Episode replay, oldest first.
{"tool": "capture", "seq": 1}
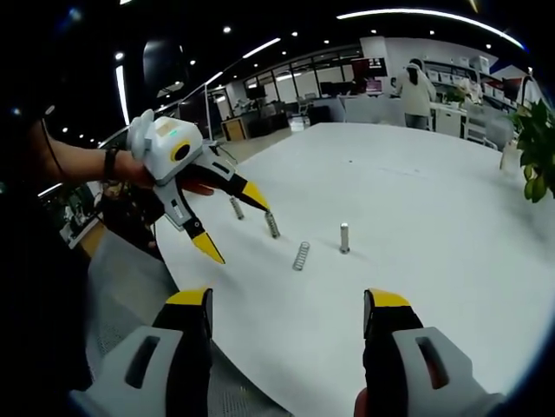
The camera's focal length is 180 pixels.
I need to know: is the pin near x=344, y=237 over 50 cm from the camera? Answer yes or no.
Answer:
No
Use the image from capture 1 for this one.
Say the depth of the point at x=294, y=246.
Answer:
33 cm
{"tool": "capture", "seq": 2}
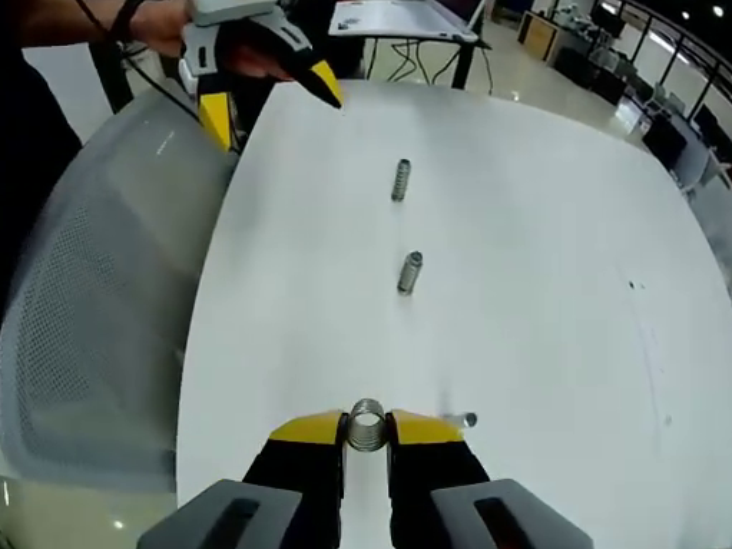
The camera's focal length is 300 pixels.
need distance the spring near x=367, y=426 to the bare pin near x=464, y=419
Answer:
11 cm
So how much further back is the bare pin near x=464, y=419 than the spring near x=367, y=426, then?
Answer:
8 cm
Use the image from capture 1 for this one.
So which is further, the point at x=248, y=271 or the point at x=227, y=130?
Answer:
The point at x=227, y=130
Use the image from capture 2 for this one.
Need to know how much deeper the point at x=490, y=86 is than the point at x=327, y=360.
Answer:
199 cm
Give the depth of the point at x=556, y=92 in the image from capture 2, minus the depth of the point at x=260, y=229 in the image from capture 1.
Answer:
219 cm
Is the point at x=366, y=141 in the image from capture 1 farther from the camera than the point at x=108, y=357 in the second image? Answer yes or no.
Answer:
Yes
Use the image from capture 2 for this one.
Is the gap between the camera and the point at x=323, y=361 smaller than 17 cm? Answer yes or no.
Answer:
No
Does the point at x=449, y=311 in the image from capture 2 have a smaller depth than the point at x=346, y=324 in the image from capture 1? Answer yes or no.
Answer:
No
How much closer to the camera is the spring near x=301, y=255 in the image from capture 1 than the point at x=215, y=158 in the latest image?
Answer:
6 cm
